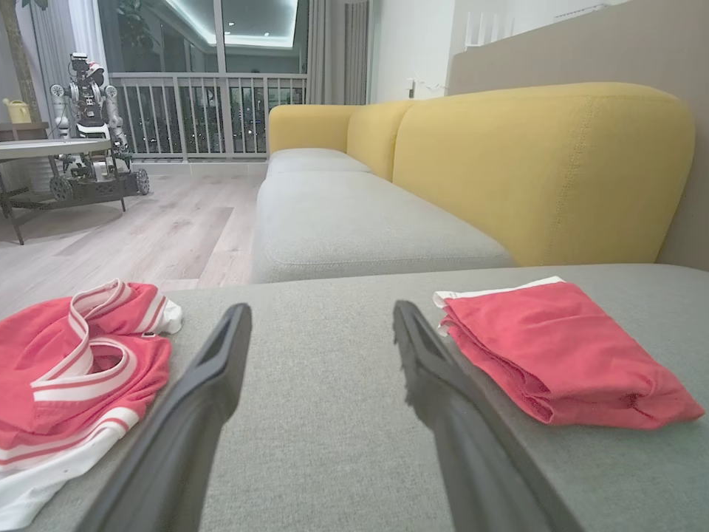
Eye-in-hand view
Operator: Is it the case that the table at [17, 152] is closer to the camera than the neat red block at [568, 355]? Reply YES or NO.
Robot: NO
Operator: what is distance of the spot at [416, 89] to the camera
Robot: 7.8 feet
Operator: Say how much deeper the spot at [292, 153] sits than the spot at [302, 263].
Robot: 5.9 feet
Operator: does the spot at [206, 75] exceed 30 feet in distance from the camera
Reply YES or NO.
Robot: NO
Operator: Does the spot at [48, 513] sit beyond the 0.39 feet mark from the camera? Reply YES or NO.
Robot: YES
